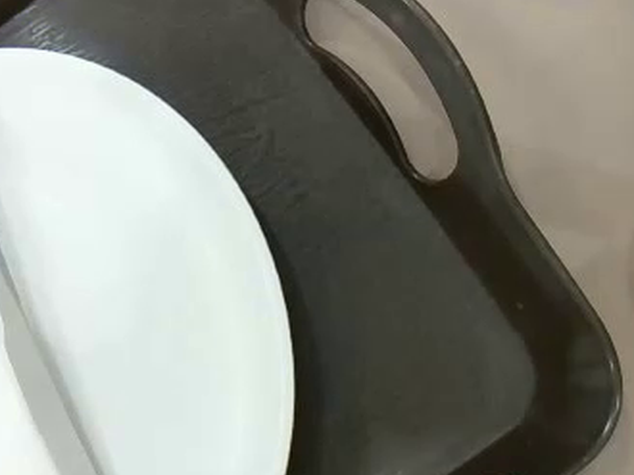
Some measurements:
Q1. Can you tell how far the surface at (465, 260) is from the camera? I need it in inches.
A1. Approx. 9.4 inches.

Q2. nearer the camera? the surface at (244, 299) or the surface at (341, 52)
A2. The surface at (244, 299).

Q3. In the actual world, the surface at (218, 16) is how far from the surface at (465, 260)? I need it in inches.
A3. Approx. 5.3 inches.

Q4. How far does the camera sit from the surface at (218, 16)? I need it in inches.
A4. Approx. 10.5 inches.

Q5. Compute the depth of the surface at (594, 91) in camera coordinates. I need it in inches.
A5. Approx. 10.0 inches.

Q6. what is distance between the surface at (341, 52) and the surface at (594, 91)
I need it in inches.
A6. Approx. 3.9 inches.

